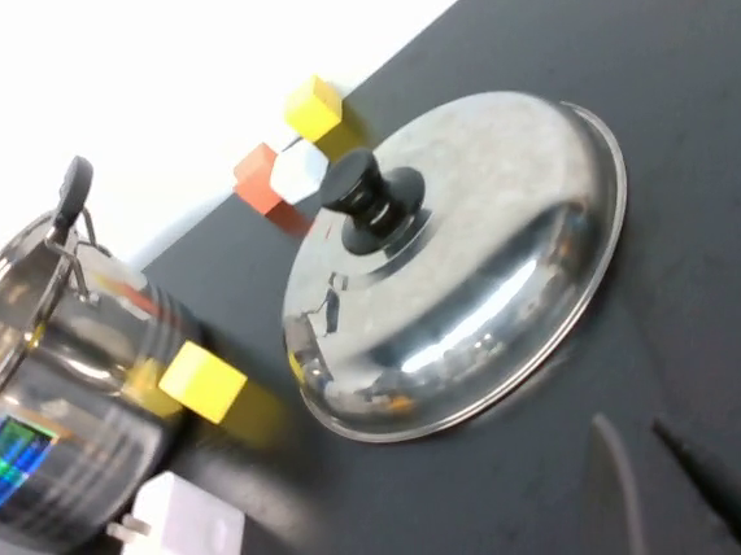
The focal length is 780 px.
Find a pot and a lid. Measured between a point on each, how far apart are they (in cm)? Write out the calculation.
Pot: pixel (33, 425), depth ~ 47.9 cm
Lid: pixel (474, 283), depth ~ 37.2 cm
Offset in the image plane ~ 26.3 cm
Depth offset = 47.9 - 37.2 = 10.7 cm
Distance = sqrt(offset in the image plane**2 + depth offset**2) = sqrt(26.3**2 + 10.7**2) = 28.4 cm
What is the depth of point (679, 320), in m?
0.33
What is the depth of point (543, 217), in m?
0.37
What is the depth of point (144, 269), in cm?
76.8
